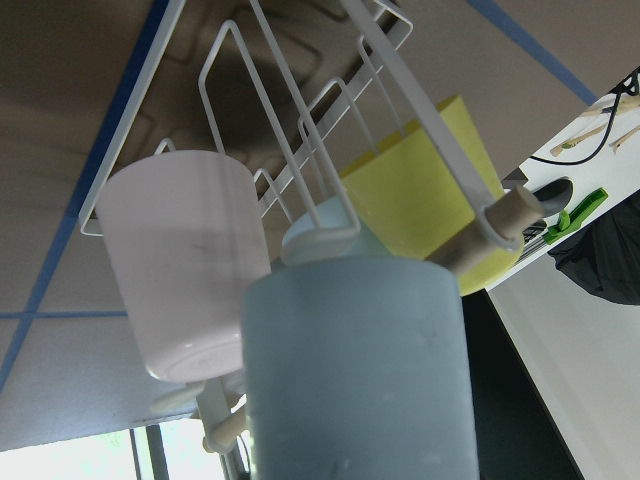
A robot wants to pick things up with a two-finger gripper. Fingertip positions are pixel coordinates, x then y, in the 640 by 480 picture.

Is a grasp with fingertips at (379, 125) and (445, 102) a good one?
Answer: No

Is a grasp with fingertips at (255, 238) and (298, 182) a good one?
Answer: No

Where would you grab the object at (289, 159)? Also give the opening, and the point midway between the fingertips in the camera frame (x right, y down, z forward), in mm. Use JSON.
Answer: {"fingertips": [[257, 195], [336, 170]], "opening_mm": 35, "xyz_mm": [-10, -23, 192]}

